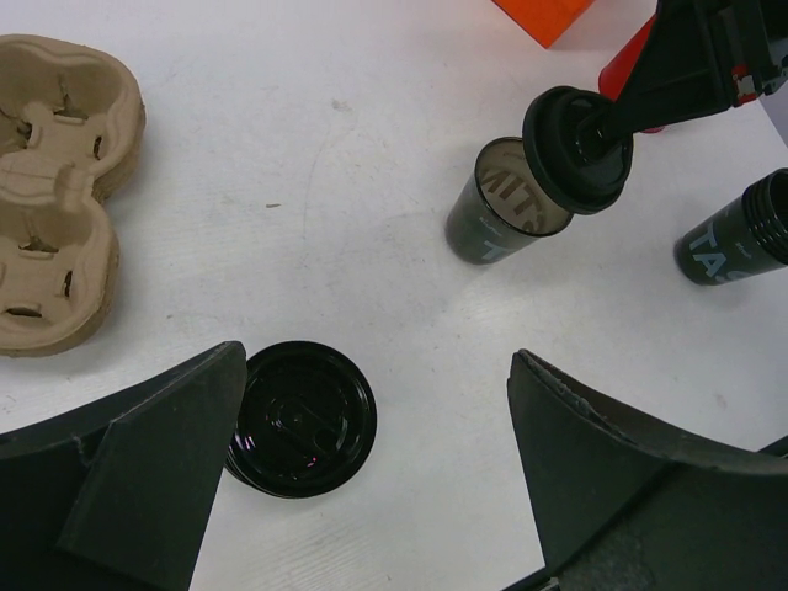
(1) Is the statement 'the black lid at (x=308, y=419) is to the right of the gripper, as the camera sees it' false or true?
Solution: False.
(2) If y increases upward from the bottom of the image, is the y of the cup minus the y of the black lid positive or negative?
Solution: Positive.
(3) Interpolating halfway from the black lid toward the cup, is the new point to the right or left of where you started?
Solution: Right.
